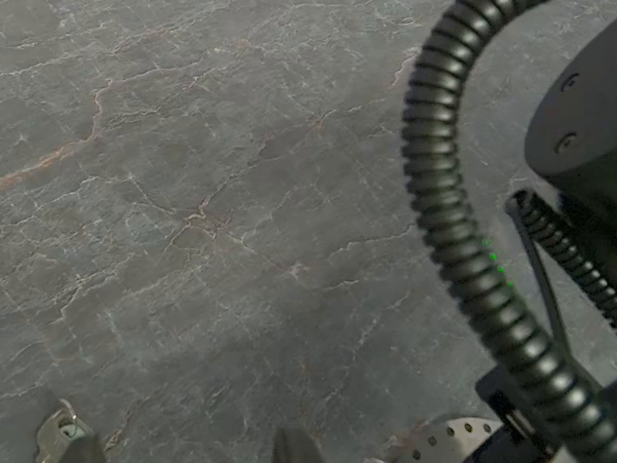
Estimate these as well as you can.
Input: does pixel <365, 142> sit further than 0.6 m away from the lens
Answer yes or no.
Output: No
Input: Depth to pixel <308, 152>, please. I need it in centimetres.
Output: 40.8 cm
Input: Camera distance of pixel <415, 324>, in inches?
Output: 14.2 in
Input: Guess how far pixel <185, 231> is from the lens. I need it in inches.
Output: 13.3 in
